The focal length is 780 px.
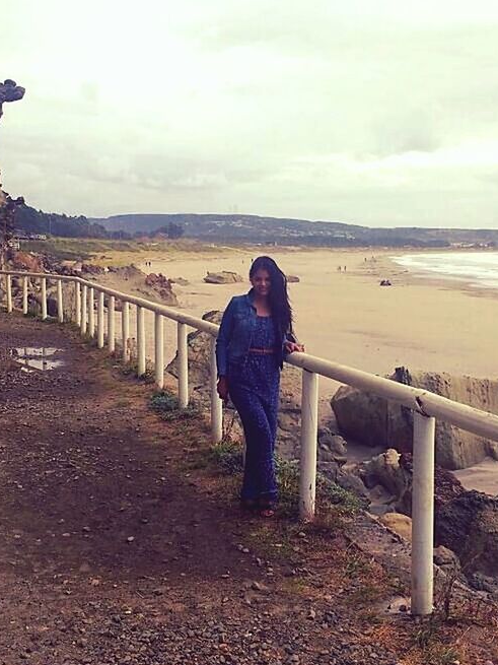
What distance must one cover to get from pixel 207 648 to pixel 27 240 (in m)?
57.9

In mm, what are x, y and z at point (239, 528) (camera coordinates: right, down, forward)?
(-61, 1318, 5253)

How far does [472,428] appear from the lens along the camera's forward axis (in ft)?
11.4

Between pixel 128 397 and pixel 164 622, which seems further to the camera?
pixel 128 397

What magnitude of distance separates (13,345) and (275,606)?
10753mm

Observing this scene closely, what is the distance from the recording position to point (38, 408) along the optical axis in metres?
9.01

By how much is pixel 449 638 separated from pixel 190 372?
29.3 feet

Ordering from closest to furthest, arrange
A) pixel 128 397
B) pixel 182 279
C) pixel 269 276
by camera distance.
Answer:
pixel 269 276 → pixel 128 397 → pixel 182 279

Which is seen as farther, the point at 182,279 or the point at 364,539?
the point at 182,279

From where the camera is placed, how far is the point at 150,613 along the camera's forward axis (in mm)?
4066

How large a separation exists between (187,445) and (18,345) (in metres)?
7.48

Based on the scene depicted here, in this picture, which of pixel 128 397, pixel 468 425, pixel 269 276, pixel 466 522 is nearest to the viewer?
pixel 468 425

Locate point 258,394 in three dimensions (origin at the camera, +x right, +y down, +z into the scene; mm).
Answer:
(64, 430, 5411)

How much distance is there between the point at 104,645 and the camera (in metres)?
3.73

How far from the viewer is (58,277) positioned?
1714 cm

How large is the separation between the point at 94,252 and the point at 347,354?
51303 mm

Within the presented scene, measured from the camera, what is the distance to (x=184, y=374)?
8476 mm

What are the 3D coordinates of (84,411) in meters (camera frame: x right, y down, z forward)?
(-1.85, 0.89, 8.83)

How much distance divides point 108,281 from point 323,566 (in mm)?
23974

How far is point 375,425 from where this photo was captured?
405 inches

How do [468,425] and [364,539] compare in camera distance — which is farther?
[364,539]

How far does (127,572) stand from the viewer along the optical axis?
4.61 meters

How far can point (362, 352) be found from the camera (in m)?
18.9
